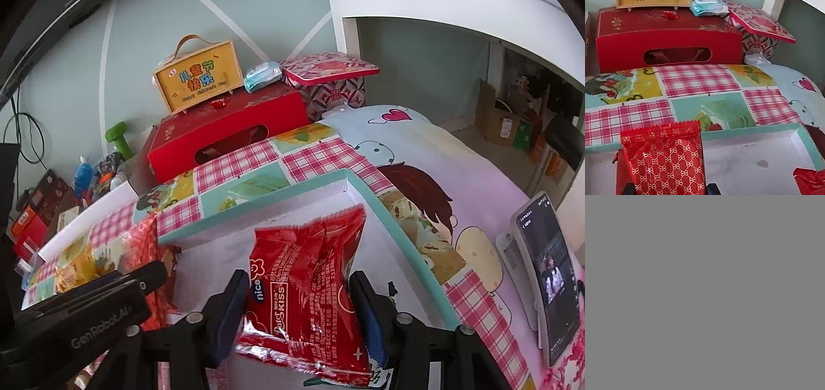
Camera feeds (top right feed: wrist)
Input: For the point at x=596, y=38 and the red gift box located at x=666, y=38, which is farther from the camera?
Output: the red gift box located at x=666, y=38
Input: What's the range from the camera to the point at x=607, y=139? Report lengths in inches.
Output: about 7.5 inches
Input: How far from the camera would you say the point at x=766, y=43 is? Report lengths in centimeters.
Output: about 55.6 centimeters
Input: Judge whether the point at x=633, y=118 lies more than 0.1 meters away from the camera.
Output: yep
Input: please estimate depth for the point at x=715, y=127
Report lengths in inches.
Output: about 9.6 inches
